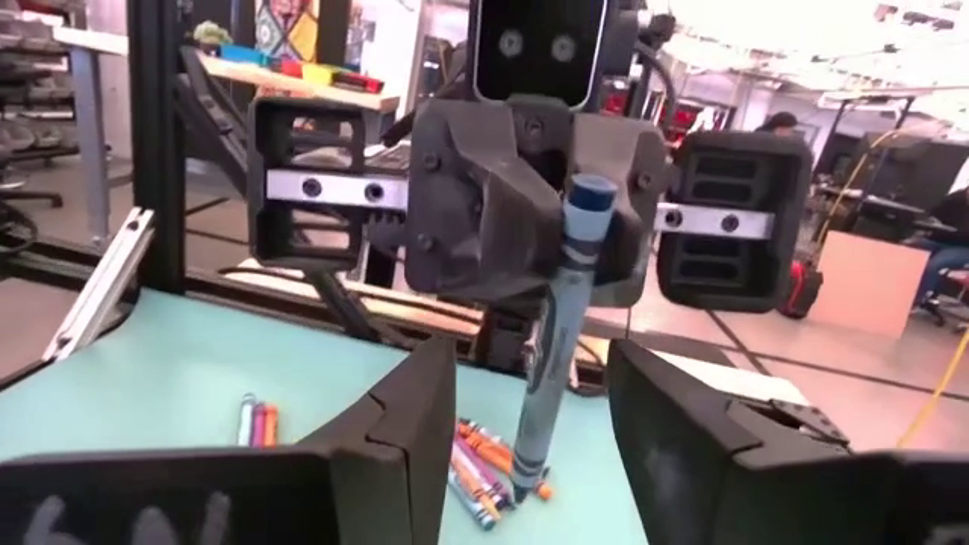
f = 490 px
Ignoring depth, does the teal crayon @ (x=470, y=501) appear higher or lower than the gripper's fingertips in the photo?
lower
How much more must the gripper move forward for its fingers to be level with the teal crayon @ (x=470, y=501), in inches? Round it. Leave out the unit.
7
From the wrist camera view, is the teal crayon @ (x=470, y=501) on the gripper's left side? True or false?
true
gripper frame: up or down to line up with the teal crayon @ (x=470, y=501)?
down
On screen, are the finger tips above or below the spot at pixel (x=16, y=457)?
above
